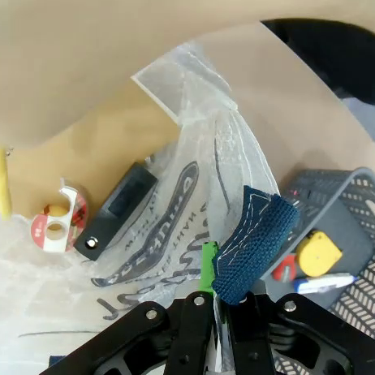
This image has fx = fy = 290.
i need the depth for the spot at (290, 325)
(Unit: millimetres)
About 87 millimetres
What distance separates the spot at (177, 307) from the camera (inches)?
About 4.2 inches
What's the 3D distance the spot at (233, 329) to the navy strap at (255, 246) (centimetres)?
About 3.6 centimetres
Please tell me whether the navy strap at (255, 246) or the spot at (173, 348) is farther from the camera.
The navy strap at (255, 246)
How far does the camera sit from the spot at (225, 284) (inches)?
About 4.3 inches
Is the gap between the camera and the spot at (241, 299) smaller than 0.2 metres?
Yep
